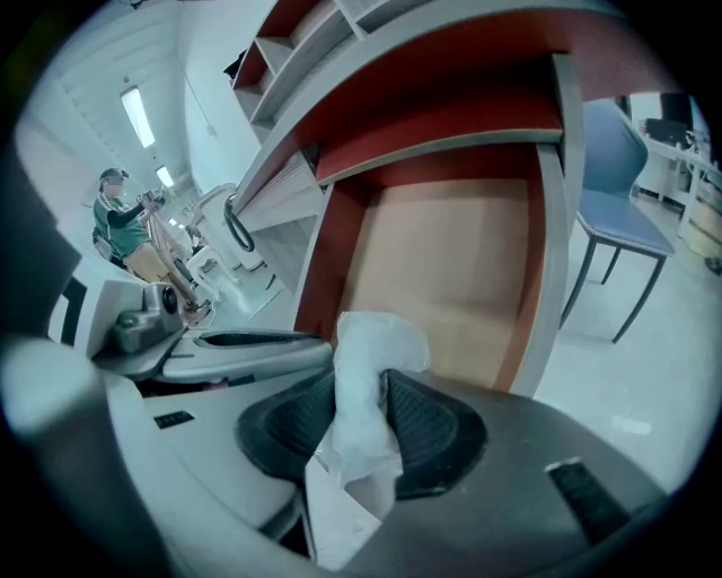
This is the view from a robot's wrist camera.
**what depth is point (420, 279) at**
0.150 metres

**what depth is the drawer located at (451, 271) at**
0.133 metres

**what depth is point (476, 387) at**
0.104 metres

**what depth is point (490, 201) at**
0.118 metres

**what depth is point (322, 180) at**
0.161 metres

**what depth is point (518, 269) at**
0.100 metres

